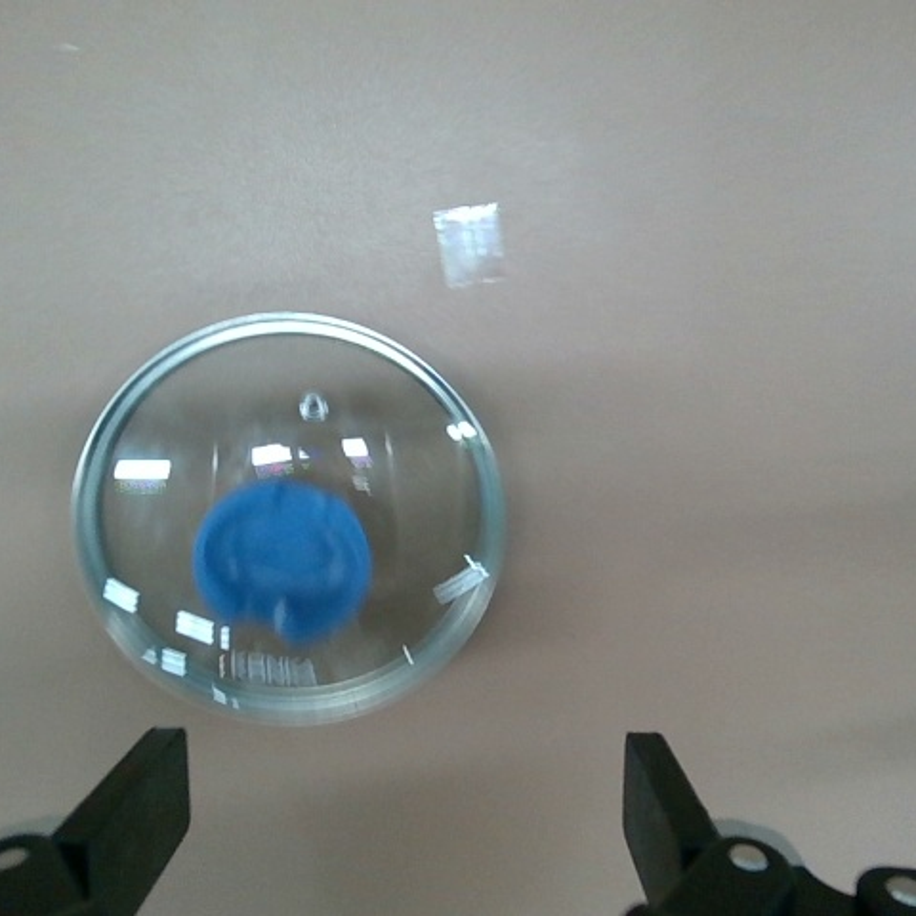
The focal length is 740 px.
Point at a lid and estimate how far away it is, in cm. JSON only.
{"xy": [291, 571], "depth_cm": 25.9}
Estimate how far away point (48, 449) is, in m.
0.292
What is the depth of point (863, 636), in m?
0.360
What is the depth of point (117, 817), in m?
0.118
